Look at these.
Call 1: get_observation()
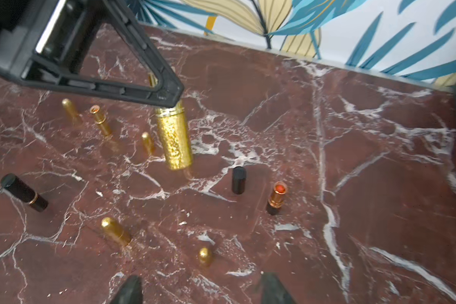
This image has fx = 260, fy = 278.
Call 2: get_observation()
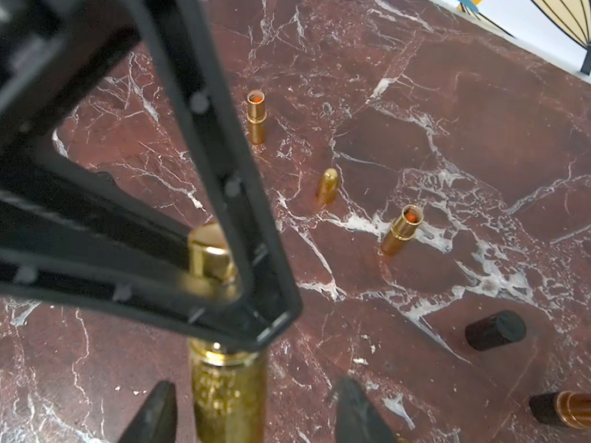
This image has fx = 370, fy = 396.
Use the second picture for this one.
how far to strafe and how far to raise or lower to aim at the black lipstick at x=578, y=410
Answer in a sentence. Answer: Getting the TCP in line with the black lipstick at x=578, y=410 takes 205 millimetres right and 132 millimetres down.
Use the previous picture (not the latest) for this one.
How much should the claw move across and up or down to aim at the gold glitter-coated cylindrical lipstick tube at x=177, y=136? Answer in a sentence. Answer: To line the gripper up with the gold glitter-coated cylindrical lipstick tube at x=177, y=136, it should move 16 millimetres left and 17 millimetres up.
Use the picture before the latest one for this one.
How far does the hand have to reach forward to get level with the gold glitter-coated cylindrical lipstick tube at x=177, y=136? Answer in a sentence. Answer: Depth-wise, along the approach, the gold glitter-coated cylindrical lipstick tube at x=177, y=136 lies in front of the fingers by 85 millimetres.
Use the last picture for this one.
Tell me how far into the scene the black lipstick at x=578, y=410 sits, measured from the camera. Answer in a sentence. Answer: From the lens, the black lipstick at x=578, y=410 is about 232 millimetres away.
